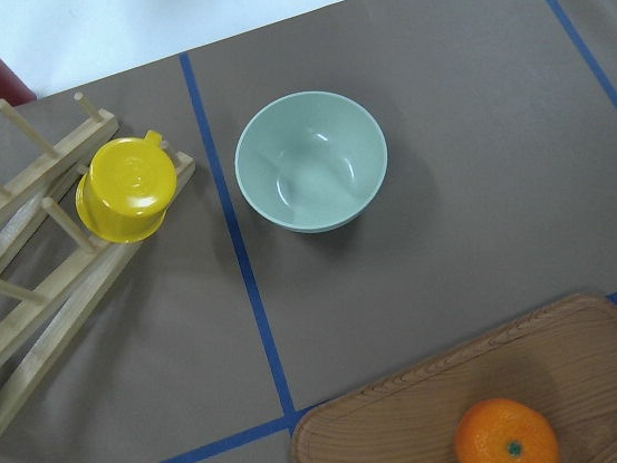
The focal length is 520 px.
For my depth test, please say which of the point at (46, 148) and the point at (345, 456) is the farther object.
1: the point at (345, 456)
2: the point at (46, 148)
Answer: 2
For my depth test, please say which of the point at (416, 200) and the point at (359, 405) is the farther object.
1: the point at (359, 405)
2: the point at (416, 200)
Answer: 2
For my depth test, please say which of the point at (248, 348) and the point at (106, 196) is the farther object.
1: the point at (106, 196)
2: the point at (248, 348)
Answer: 2
